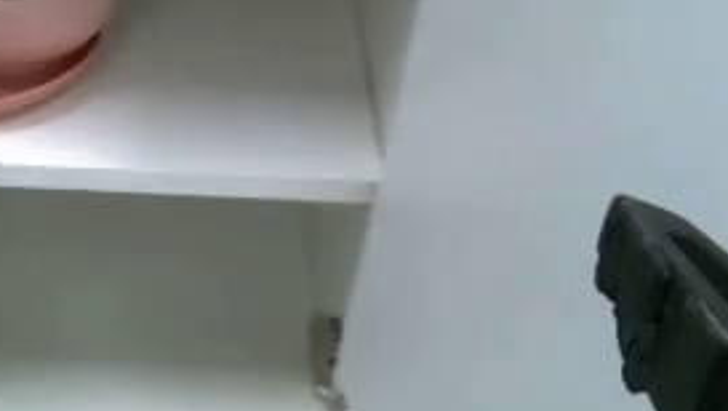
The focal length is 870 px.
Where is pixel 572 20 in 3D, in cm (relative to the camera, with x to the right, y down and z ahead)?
(6.2, -5.7, 28.6)

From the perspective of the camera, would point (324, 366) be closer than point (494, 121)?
No

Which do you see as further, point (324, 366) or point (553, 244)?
point (324, 366)

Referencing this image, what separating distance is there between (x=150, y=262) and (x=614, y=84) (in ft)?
1.75

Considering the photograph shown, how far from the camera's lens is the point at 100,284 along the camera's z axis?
710mm

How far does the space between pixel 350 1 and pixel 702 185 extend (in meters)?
0.37

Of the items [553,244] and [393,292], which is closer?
[553,244]

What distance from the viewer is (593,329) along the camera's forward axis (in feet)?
0.92

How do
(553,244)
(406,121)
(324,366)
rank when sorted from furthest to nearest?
(324,366) > (406,121) > (553,244)

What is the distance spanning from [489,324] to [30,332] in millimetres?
458

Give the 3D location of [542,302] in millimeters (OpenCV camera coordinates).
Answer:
(60, 34, 312)

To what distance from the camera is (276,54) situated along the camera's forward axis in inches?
20.52

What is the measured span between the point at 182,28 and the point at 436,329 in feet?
0.82

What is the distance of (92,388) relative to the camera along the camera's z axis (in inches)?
25.80

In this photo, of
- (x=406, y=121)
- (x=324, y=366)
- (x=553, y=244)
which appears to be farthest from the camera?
(x=324, y=366)

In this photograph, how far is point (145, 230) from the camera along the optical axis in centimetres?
74.8

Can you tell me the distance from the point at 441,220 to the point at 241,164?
4.94 inches

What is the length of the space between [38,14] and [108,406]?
1.075 feet

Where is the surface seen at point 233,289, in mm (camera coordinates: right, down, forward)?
(-111, 72, 725)

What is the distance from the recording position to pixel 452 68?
1.227 feet

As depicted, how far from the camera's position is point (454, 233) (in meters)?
0.38

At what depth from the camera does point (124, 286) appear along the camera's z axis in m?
0.71

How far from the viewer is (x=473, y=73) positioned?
0.35m
